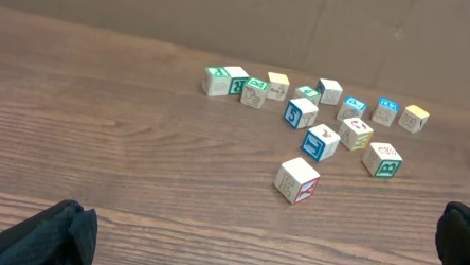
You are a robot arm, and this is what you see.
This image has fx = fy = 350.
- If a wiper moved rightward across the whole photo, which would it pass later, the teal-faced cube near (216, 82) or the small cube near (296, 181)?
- The small cube
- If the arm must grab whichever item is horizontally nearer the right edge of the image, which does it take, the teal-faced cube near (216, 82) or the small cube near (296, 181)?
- The small cube
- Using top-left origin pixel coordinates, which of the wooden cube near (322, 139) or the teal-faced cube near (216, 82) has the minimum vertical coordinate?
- The teal-faced cube
